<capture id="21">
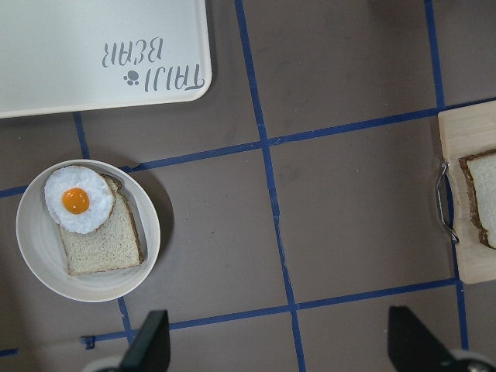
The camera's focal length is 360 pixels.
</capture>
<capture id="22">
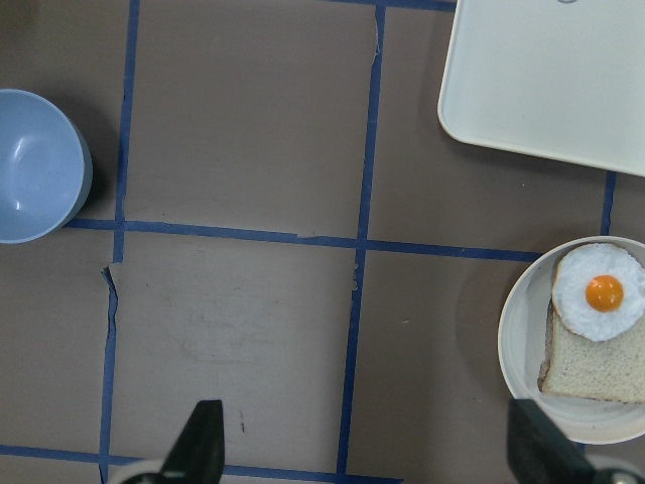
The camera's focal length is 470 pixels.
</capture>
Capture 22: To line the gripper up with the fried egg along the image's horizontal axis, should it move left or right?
Right

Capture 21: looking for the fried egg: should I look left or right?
Left

